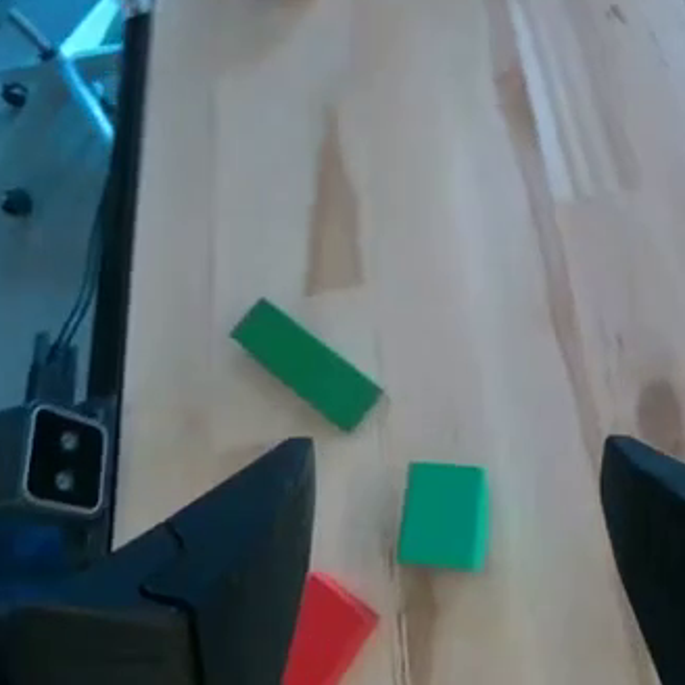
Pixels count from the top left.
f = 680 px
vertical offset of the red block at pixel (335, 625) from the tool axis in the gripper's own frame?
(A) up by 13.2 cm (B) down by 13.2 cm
(B)
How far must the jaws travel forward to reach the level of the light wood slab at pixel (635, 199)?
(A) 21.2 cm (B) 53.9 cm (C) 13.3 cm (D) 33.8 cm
(A)
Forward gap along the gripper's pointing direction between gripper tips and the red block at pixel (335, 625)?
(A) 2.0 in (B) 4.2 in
(B)
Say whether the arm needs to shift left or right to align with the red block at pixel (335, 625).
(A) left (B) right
(A)
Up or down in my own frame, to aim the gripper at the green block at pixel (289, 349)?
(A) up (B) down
(B)
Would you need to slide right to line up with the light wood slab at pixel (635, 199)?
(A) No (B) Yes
(B)
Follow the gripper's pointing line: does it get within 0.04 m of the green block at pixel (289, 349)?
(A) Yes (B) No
(B)
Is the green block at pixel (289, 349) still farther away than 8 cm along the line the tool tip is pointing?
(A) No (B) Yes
(B)
